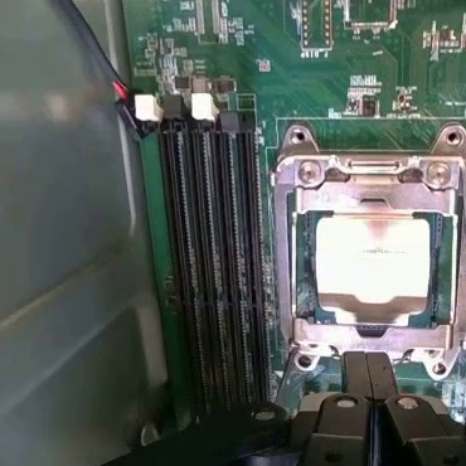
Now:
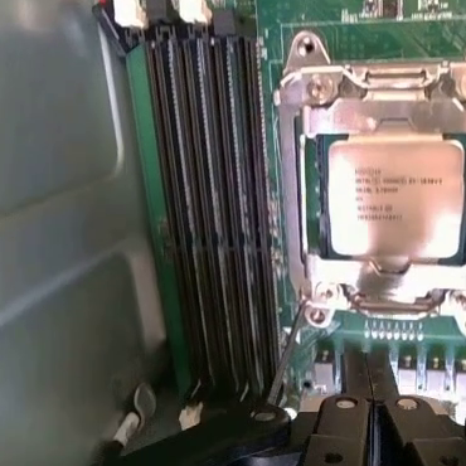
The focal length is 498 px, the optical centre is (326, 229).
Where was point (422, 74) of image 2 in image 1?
[396, 164]
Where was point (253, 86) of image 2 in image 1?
[252, 168]
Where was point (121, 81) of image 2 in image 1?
[136, 159]
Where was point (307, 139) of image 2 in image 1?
[299, 214]
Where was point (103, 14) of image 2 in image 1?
[124, 109]
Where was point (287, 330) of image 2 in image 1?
[278, 373]
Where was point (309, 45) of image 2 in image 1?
[300, 135]
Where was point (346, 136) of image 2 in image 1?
[332, 213]
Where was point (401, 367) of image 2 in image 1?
hidden
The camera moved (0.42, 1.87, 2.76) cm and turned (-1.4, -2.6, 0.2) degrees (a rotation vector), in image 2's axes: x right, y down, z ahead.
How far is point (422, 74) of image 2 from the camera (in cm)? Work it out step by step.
Match in image 1: (396, 164)
Lens distortion: small
Corrected for the turn = (396, 164) rotated by (1.4, 2.6, -0.2) degrees = (419, 151)
Parallax in y = 151 − 74 = 77 px
Pixels from centre = 151 − 229 = -78 px
Depth = (focal length × move down − pixels from centre × move ahead) ÷ parallax = (498 × 1.87 − (-78) × 2.76) ÷ 77 = (931.26 − (-215.28)) ÷ 77 = 1146.54 ÷ 77 = 14.9 cm
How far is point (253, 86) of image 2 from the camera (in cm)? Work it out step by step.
Match in image 1: (252, 168)
Lens distortion: small
Corrected for the turn = (252, 168) rotated by (1.4, 2.6, -0.2) degrees = (275, 156)
Parallax in y = 156 − 86 = 70 px
Pixels from centre = 156 − 229 = -73 px
Depth = (focal length × move down − pixels from centre × move ahead) ÷ parallax = (498 × 1.87 − (-73) × 2.76) ÷ 70 = (931.26 − (-201.48)) ÷ 70 = 1132.74 ÷ 70 = 16.2 cm
